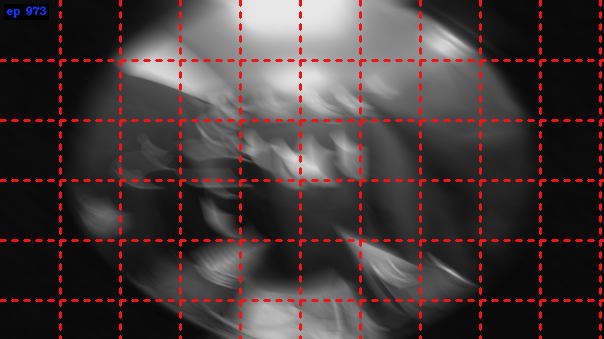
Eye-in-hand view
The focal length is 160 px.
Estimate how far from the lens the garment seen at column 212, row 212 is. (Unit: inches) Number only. 15.1
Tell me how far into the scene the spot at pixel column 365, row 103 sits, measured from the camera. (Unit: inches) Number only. 44.9
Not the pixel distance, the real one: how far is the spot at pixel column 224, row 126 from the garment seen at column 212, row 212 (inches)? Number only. 11.4
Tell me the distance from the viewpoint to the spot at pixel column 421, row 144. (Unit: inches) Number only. 27.3
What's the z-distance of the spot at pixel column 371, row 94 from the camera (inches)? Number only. 45.7
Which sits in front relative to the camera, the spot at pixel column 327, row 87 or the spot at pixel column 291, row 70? spot at pixel column 327, row 87
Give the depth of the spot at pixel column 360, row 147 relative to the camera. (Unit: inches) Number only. 13.5
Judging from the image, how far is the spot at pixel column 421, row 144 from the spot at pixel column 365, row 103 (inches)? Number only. 27.2
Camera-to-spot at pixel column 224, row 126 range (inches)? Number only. 14.4
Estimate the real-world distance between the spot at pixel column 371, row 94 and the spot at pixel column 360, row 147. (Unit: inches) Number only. 48.7
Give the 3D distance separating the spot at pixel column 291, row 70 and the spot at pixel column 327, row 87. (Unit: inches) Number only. 66.6
